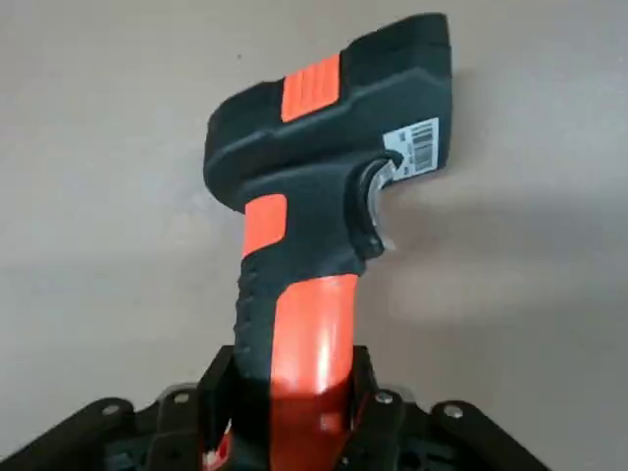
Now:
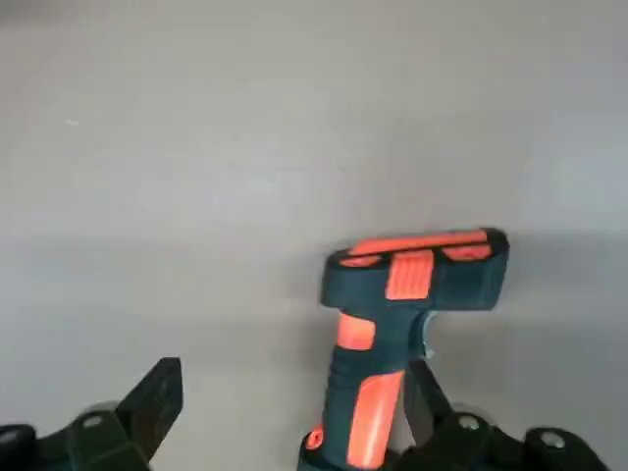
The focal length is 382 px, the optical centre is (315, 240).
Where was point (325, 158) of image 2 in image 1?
[213, 45]
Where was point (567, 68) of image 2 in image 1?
out of view
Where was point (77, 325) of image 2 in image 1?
out of view
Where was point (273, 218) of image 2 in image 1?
[158, 139]
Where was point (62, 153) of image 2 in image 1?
out of view
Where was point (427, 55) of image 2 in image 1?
out of view
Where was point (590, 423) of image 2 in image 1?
[614, 348]
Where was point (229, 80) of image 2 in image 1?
out of view
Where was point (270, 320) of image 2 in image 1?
[176, 278]
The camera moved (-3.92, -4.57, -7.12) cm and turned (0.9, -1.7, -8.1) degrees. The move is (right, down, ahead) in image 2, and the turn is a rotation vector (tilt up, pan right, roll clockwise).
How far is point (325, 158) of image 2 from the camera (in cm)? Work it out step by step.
Same point in image 1: (213, 45)
Lens distortion: small
With the camera's turn undone = (213, 45) rotated by (-0.9, 1.7, 8.1) degrees = (253, 42)
Shift in y = 42 - 158 = -116 px
Pixels from centre = 42 - 240 = -198 px
Depth = (focal length × move down - pixels from centre × move ahead) / shift = (382 × (-4.57) - (-198) × (-7.12)) / (-116) = (-1745.74 - 1409.76) / (-116) = -3155.5 / (-116) = 27.2 cm
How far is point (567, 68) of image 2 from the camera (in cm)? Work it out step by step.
Same point in image 1: out of view, so can't triangulate
Depth ≈ 24.2 cm
